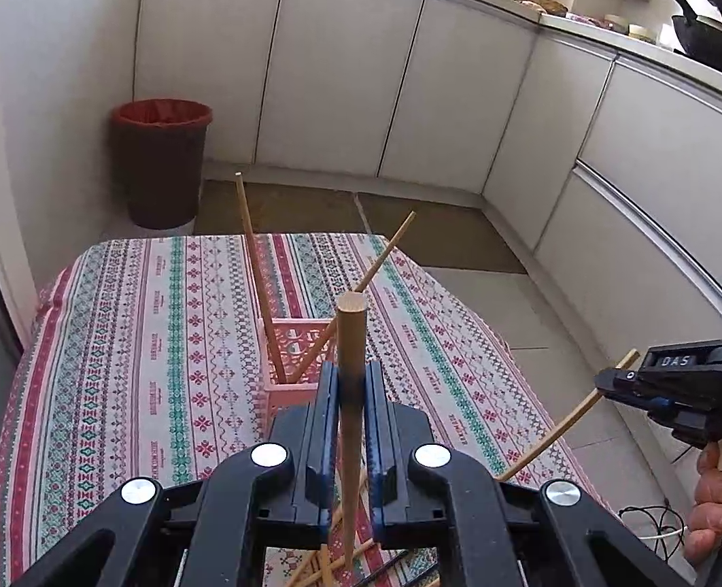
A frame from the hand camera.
Camera distance of the spot at pixel x=517, y=444?
It's 437 millimeters away.
What's the range from the camera to the spot at pixel x=484, y=2?
Its depth is about 1002 millimeters.
Camera distance of the spot at pixel x=459, y=273?
Roughly 1189 millimeters from the viewpoint.
Is the separation between the spot at pixel x=194, y=168 and the camera under 400 millimeters? Reply YES or NO.
NO
Could you tell me how far apart the spot at pixel x=459, y=273 and the spot at pixel x=483, y=408 really are?
Estimated: 754 millimeters.
I'd like the distance from the camera to the spot at pixel x=483, y=408.
Approximately 474 millimeters.
Taking the spot at pixel x=311, y=438 as the closer one, how much farther is the spot at pixel x=447, y=77?
1079 millimeters farther.
